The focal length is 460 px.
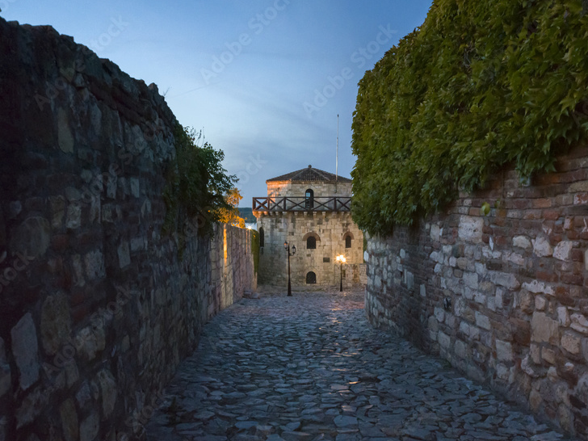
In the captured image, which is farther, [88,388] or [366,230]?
[366,230]

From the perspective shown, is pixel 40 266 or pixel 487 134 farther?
pixel 487 134

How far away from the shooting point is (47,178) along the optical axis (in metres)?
2.18

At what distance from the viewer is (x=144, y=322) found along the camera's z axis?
12.2 feet

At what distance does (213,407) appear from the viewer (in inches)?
162

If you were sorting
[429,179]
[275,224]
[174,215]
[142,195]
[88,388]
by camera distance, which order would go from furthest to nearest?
[275,224], [429,179], [174,215], [142,195], [88,388]

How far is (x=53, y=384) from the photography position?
2119mm

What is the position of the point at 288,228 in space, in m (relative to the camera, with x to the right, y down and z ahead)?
(-0.34, 0.58, 30.17)

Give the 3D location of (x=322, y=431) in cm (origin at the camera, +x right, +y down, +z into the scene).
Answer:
(23, 171, 367)

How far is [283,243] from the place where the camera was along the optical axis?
3006 cm

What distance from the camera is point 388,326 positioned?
8.15 meters

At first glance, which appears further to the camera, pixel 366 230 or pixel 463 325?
pixel 366 230

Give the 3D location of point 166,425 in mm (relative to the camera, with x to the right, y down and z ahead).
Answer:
(-1024, 1651, 3660)

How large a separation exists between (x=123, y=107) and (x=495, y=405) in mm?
4094

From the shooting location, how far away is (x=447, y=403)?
14.2 ft

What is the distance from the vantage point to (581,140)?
337 centimetres

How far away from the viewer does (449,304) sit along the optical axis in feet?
18.5

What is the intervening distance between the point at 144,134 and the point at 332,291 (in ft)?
60.6

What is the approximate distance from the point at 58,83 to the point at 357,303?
12.5m

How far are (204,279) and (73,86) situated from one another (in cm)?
592

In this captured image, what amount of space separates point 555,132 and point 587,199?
539mm

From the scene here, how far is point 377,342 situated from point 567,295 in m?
4.04

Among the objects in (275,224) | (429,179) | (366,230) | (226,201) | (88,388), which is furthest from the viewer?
(275,224)
